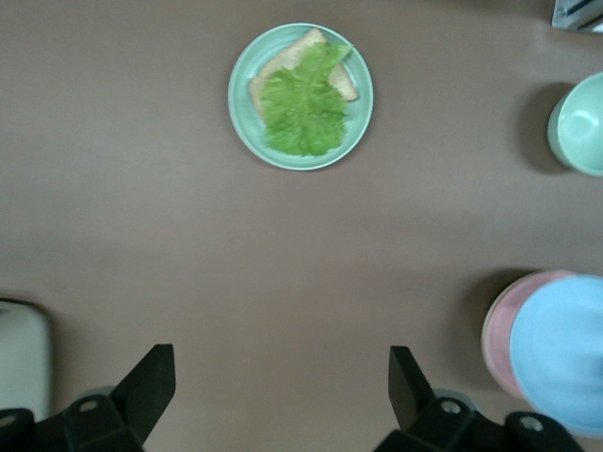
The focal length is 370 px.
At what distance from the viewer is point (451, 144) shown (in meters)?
0.54

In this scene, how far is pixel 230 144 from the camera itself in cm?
53.8

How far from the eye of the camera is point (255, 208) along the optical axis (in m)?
0.55

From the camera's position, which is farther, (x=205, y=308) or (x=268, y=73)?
(x=205, y=308)

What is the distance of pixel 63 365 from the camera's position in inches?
22.52

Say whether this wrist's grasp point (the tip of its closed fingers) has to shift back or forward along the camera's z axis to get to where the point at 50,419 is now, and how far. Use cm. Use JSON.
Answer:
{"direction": "back", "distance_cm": 5.6}

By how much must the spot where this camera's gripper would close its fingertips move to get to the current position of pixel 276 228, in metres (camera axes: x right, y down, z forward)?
(-0.032, -0.065, 0.388)

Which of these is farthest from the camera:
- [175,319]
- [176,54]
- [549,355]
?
[175,319]

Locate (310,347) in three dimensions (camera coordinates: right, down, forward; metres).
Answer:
(0.009, 0.184, 0.573)

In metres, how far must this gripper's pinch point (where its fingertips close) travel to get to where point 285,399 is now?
0.47

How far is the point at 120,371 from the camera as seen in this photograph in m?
0.57

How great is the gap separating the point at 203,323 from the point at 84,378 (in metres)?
0.21

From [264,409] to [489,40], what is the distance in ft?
2.16

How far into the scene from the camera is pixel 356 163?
54.4cm

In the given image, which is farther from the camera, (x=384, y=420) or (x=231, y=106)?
(x=384, y=420)

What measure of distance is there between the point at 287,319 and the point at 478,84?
0.45 meters

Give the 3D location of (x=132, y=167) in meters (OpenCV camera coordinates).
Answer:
(-0.256, -0.094, 0.540)

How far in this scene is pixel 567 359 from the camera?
47.0cm

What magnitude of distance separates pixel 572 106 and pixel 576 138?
47 mm

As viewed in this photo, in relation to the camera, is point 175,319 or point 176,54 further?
point 175,319

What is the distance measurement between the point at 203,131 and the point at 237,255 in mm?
191

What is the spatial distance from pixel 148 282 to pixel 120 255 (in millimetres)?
59

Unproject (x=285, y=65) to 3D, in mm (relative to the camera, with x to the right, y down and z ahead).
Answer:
(-25, -227, 501)

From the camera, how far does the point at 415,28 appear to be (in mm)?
524

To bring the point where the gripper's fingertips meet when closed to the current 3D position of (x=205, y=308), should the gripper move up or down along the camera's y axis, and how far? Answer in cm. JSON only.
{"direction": "down", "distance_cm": 5.9}

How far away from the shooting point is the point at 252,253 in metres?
0.56

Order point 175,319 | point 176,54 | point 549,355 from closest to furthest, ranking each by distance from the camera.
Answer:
point 549,355 → point 176,54 → point 175,319
